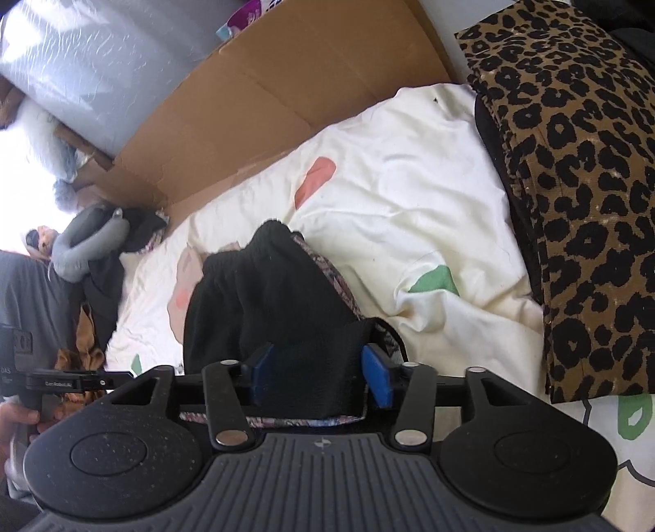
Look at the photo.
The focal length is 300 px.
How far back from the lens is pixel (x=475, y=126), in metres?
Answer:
As far as I can tell, pixel (x=475, y=126) is 0.25 metres from the camera.
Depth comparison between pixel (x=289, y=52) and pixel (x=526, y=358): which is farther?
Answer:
Measured from the camera, the farther of pixel (x=289, y=52) and pixel (x=526, y=358) is pixel (x=289, y=52).
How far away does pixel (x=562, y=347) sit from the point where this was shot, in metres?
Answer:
Looking through the camera, pixel (x=562, y=347) is about 0.13 metres away.
